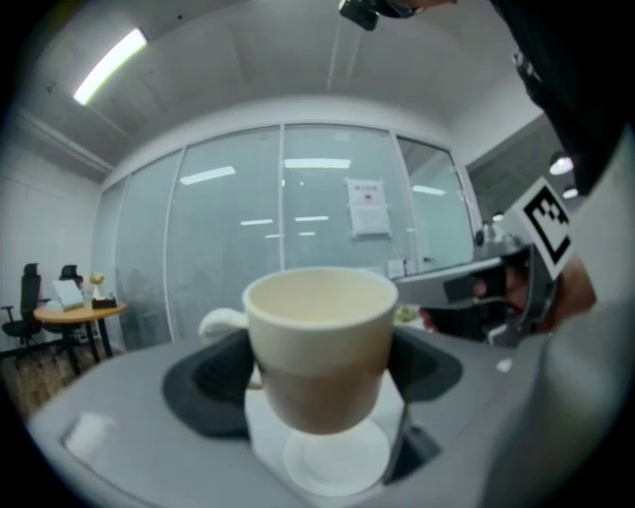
Input: Judging from the image, how far is point (327, 132) from the cream-coloured round cup at pixel (320, 337)?
Output: around 159 cm
Input: Judging from the image, how far is point (293, 227) from point (354, 167)?
Output: around 72 cm
Input: Judging from the image, how far is point (336, 146) from point (355, 358)?
Output: around 147 cm
Input: Judging from the image, how far is point (348, 174) from point (423, 196)?
Output: around 114 cm
Input: Is it the case that point (327, 132) lies farther from the camera than the cream-coloured round cup at pixel (320, 337)?
Output: yes
